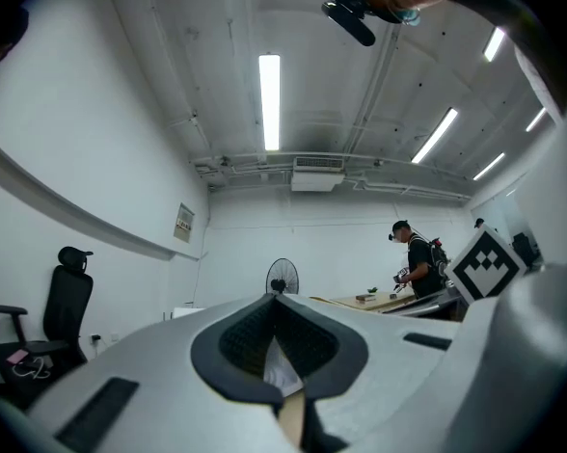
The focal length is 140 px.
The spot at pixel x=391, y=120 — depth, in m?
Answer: 2.029 metres
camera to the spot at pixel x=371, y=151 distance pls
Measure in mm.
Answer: 2777 millimetres
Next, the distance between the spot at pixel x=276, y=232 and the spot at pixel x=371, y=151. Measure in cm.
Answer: 276.9 centimetres
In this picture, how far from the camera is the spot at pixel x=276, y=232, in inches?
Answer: 110.4 inches
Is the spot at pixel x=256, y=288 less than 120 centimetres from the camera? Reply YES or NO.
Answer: NO
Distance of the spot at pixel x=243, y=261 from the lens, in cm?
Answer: 257.0 centimetres
